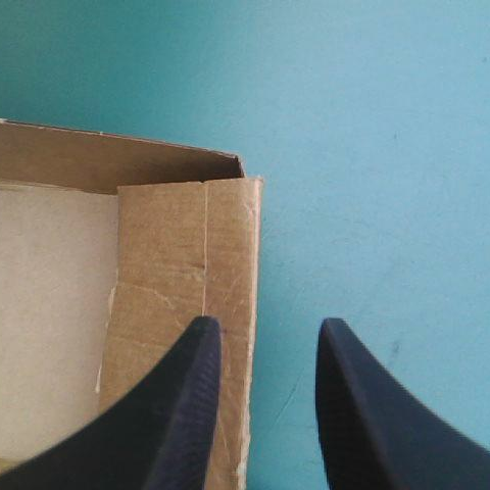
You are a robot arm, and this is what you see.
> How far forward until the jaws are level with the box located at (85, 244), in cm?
about 17.2 cm
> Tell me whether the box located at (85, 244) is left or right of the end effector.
left
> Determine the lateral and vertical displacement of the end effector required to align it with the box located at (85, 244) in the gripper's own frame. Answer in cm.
10.7 cm to the left; 4.6 cm down
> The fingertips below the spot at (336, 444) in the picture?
no
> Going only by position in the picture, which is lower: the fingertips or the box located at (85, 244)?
the fingertips
